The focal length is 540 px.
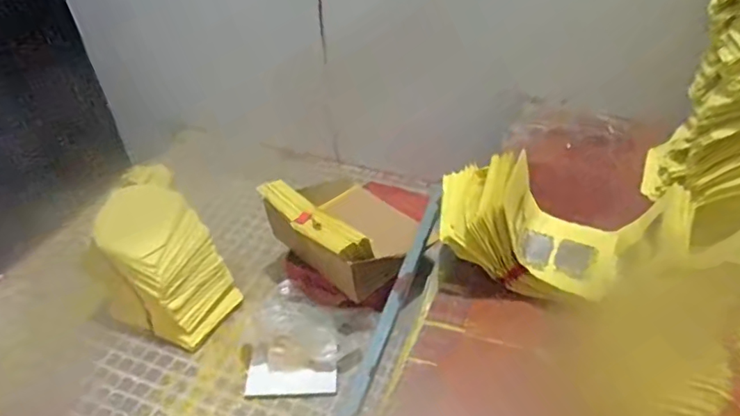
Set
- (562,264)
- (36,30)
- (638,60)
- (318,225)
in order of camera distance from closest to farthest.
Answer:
(562,264) → (318,225) → (638,60) → (36,30)

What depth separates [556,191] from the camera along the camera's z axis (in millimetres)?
910

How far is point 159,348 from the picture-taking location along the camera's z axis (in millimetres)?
920

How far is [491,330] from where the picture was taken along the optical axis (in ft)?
2.065

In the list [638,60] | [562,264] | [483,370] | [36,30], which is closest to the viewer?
[483,370]

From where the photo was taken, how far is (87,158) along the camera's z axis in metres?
1.628

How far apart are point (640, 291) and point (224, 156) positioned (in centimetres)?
110.5

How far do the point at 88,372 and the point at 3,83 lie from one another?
965 mm

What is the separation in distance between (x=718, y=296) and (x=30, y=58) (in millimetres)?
1657

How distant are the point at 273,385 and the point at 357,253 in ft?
0.821

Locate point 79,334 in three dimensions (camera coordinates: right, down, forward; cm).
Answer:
(-51.9, 22.5, 96.0)

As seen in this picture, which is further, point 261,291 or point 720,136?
point 261,291

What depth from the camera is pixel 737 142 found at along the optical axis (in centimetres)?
61.9

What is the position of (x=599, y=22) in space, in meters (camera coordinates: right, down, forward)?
(0.448, -0.361, 1.047)

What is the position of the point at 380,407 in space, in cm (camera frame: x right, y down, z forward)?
(1.1, 21.0, 56.6)

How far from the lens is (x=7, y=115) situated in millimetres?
1464

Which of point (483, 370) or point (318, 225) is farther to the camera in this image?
point (318, 225)

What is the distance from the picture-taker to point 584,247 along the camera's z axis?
69.9cm

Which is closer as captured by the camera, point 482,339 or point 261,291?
point 482,339

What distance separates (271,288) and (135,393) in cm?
28.5

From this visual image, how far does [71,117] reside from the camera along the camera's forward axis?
158.1 centimetres

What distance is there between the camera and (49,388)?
877 millimetres

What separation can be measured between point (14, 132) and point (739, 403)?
170.1 cm
